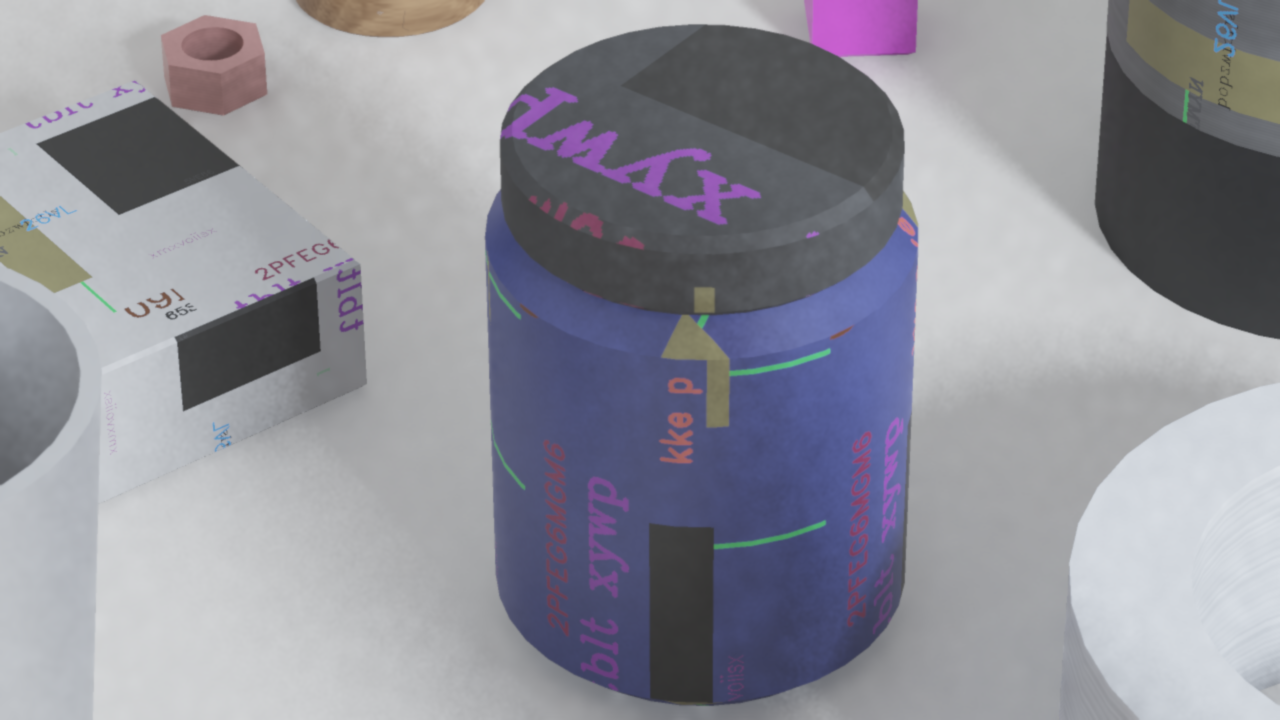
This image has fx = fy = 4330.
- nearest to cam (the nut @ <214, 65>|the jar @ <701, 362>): the jar
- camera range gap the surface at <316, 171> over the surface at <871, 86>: 0.15 m
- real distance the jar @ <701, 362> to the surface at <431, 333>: 0.14 m
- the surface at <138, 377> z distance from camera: 0.75 m
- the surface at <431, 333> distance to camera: 0.80 m
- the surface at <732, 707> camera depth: 0.72 m
